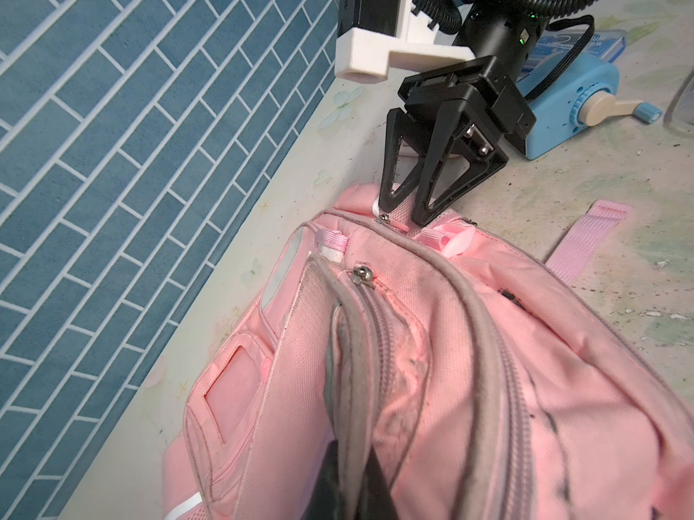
Does pixel (x=417, y=41) lie beyond 10 inches of the camera?

No.

What depth does the camera see pixel (x=356, y=70) at, in inches?

7.4

Camera-to-pixel (x=108, y=305) range, in inches?

18.7

